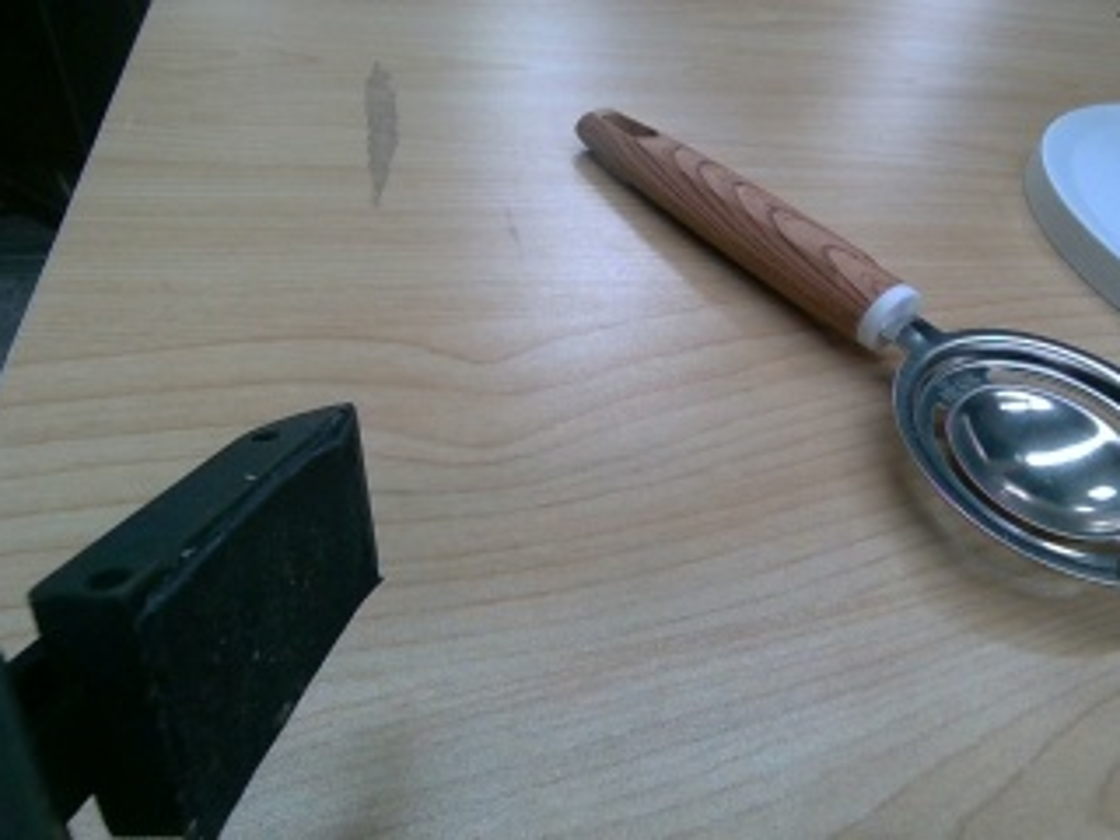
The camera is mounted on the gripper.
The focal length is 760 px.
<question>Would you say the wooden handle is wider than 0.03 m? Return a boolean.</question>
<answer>false</answer>
